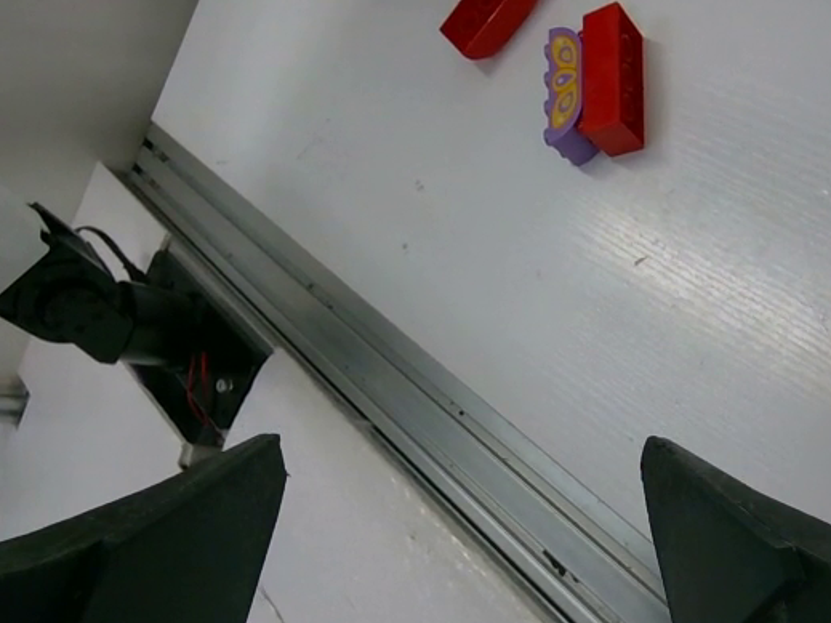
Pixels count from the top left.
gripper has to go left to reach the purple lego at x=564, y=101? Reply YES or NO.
NO
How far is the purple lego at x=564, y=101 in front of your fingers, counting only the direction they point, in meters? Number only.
0.220
